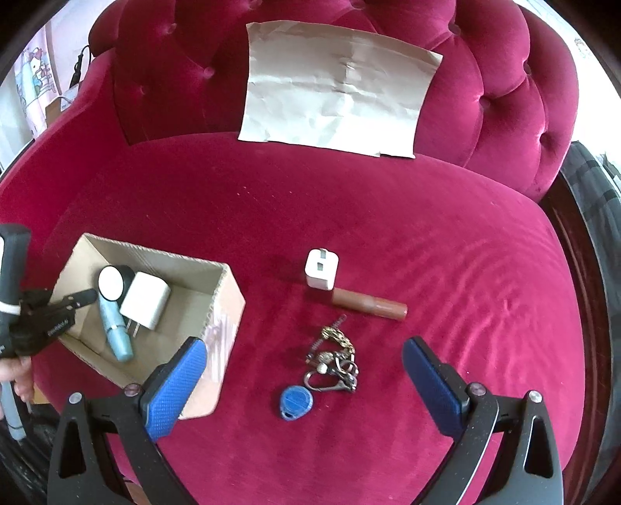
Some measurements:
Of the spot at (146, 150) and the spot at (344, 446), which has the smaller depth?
Going with the spot at (344, 446).

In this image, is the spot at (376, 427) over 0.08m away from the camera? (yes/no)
Yes.

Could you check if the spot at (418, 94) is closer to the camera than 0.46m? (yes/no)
Yes.

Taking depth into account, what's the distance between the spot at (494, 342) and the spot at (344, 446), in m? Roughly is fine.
Looks like 0.20m.

